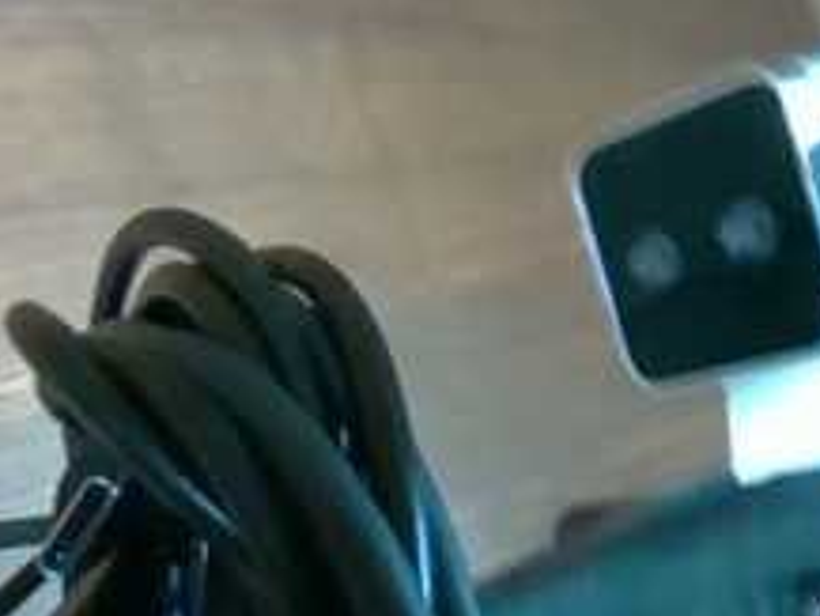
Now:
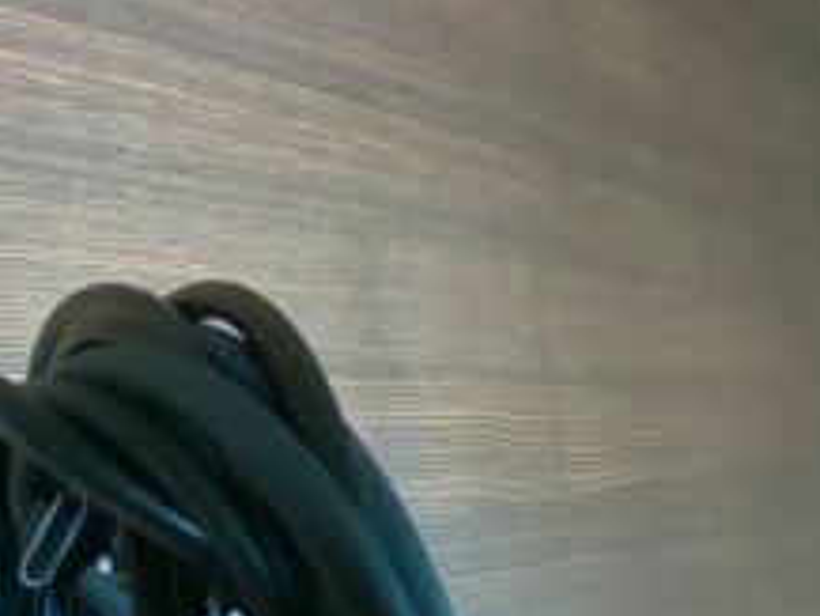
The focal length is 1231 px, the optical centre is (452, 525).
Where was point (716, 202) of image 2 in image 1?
out of view
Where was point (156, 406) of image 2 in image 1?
on the gripper
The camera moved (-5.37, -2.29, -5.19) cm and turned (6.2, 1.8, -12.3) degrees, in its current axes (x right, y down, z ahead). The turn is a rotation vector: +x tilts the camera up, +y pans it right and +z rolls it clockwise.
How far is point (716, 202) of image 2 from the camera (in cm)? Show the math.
In image 1: out of view, so can't triangulate
Estimated depth ≈ 66.2 cm
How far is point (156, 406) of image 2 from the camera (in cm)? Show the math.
In image 1: it moves with the camera, so can't triangulate
Estimated depth ≈ 9.1 cm
